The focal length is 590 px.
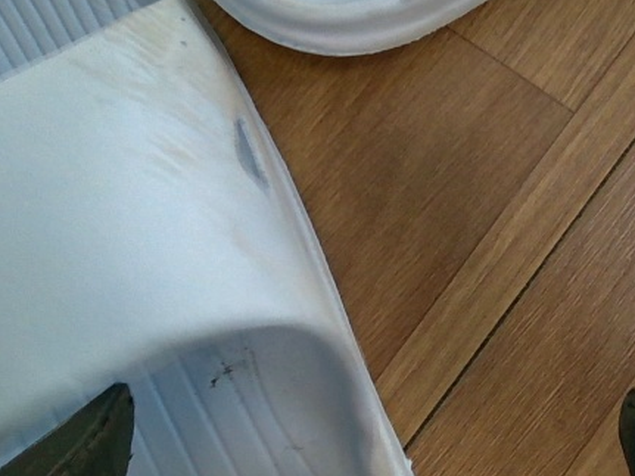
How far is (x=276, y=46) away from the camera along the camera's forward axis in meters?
0.17

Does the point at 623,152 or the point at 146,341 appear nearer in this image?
the point at 146,341

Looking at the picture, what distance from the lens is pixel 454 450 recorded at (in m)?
0.15

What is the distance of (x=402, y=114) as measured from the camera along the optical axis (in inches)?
6.51

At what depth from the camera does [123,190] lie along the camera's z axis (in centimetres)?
11.8

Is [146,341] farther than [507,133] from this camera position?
No

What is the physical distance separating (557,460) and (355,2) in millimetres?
129

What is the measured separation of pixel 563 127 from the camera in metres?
0.16

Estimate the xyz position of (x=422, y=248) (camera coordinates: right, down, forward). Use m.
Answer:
(0.028, 0.003, 0.159)

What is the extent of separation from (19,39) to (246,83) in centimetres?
6.4

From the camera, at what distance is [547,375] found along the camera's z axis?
15.2 cm

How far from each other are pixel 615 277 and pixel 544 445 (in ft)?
0.16

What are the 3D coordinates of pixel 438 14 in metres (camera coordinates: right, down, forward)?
(0.032, -0.059, 0.156)

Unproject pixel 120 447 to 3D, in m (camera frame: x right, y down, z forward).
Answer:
(-0.031, 0.033, 0.090)

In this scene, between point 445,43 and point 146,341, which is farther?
point 445,43

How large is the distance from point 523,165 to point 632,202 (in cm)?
3.1

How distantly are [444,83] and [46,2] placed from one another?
0.11 metres

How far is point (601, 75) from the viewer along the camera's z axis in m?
0.17

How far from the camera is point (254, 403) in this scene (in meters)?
0.15

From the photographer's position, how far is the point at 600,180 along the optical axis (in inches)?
6.29

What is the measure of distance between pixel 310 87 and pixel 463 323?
78mm
